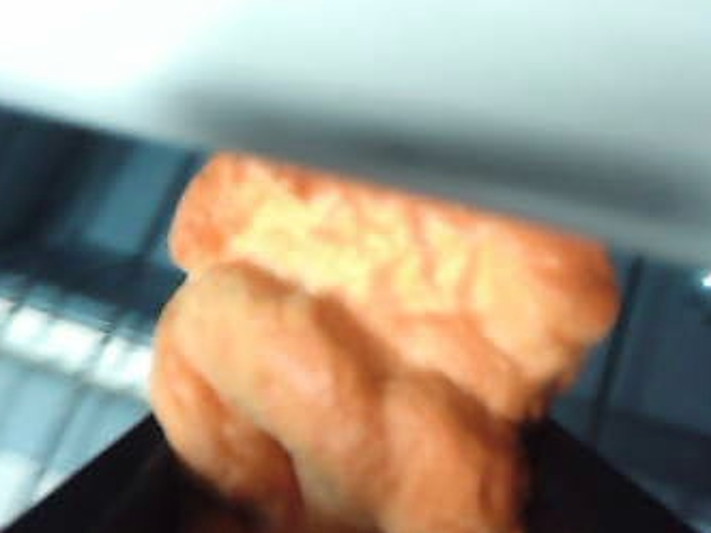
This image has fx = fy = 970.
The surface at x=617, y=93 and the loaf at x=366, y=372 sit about 0.037 m from each other.
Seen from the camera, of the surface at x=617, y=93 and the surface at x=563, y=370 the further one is the surface at x=563, y=370.
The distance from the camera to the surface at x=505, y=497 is 0.096 m.
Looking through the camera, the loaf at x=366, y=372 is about 0.095 m away.
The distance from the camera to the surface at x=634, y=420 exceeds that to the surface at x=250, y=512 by 0.118 m.
